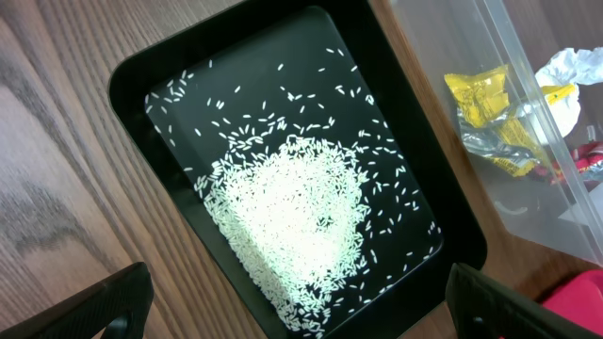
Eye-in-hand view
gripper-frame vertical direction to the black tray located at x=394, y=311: Down.
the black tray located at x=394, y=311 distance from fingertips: 19.8 cm.
